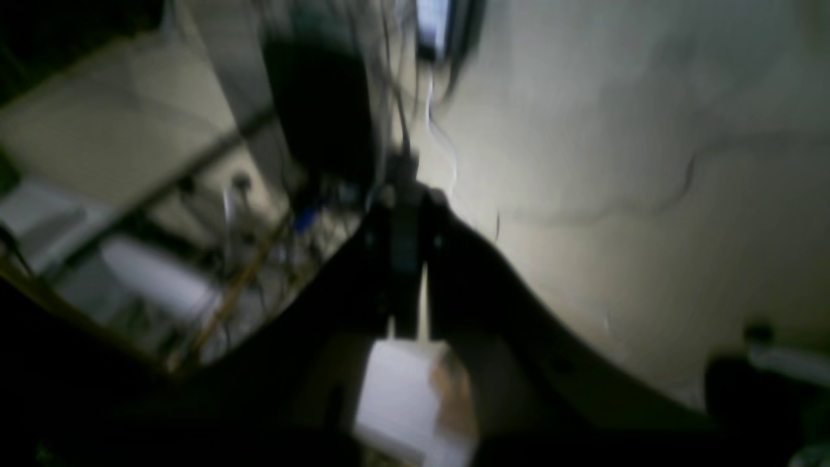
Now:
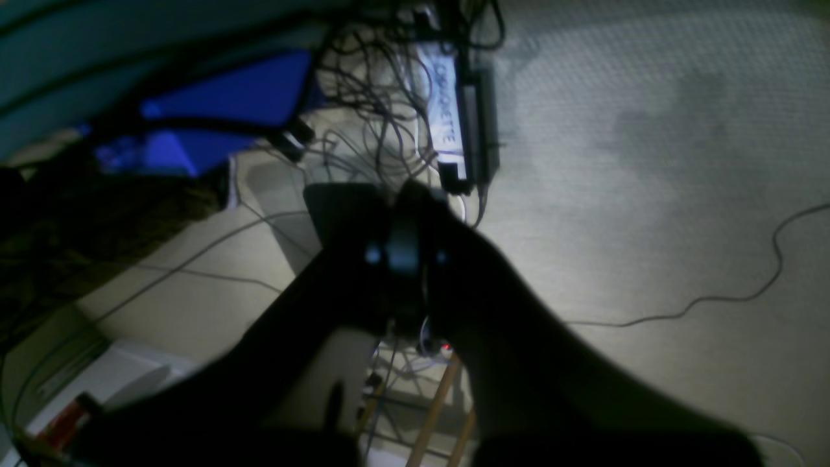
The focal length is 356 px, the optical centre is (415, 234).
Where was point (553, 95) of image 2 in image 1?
out of view
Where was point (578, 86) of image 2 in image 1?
out of view
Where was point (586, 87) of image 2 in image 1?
out of view
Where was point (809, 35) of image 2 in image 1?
out of view
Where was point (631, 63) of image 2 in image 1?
out of view
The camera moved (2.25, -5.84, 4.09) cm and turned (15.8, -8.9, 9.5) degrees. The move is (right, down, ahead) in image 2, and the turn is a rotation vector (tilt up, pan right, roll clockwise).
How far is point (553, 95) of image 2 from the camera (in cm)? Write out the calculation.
In image 1: out of view, so can't triangulate
Depth by eye ~ 52.4 cm
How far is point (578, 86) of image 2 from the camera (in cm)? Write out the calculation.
In image 1: out of view, so can't triangulate
Depth by eye ~ 50.7 cm
